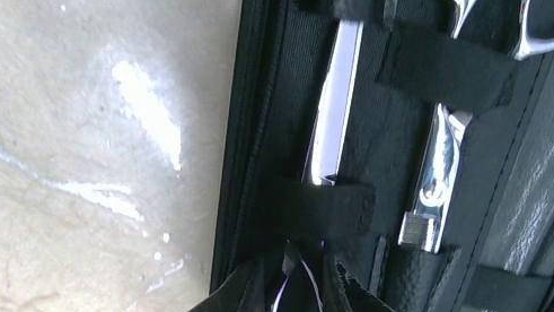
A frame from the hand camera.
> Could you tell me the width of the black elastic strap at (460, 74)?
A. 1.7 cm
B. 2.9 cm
A
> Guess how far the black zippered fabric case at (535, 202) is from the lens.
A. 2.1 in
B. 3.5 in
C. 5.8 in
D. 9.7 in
C
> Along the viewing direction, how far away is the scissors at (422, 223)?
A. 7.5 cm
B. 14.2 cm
B
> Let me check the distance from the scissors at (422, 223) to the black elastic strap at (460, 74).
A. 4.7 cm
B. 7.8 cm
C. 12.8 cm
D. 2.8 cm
A
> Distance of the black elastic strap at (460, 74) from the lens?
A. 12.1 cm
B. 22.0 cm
A
